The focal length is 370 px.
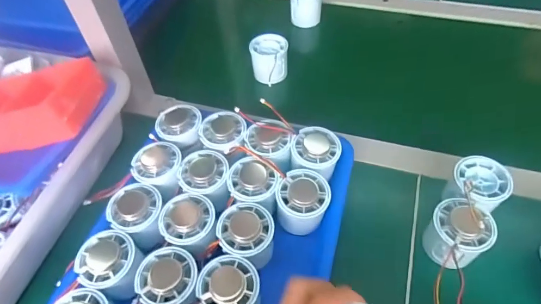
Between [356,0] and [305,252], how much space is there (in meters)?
0.490

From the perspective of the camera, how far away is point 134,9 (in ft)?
1.963

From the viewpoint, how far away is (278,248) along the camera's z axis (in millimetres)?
400

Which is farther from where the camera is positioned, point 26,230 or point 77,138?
point 77,138

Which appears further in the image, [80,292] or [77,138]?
[77,138]

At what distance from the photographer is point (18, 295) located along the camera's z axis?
373 mm

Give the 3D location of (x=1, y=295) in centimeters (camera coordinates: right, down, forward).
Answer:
(-24.3, 13.0, 33.7)

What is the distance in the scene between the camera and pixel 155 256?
351mm

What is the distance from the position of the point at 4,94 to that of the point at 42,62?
0.226 feet

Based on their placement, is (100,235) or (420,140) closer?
(100,235)

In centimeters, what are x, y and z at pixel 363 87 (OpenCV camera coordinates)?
(18.8, -13.0, 75.1)

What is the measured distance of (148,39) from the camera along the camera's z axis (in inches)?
25.39

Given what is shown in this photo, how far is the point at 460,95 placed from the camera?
0.719m

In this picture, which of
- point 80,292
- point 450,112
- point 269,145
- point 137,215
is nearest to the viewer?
point 80,292

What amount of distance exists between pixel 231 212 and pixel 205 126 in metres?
0.120

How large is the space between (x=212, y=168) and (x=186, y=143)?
56 millimetres

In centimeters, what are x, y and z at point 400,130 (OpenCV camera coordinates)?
(26.9, -4.4, 76.9)

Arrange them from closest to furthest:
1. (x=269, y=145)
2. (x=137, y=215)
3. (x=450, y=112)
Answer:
(x=137, y=215), (x=269, y=145), (x=450, y=112)

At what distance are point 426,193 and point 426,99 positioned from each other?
363 millimetres

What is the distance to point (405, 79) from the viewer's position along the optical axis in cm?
72.4

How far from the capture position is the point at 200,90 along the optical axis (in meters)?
0.828

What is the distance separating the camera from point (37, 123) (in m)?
0.374

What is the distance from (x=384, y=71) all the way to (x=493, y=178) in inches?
15.32
